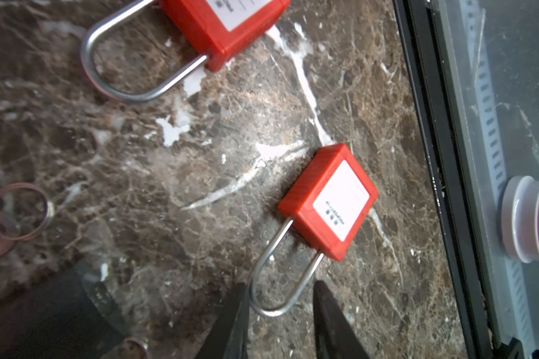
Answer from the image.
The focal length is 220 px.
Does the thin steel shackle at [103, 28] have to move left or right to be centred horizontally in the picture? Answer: right
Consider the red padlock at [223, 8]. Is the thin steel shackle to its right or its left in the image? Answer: left
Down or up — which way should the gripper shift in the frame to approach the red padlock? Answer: up
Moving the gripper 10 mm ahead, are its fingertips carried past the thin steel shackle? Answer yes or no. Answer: no
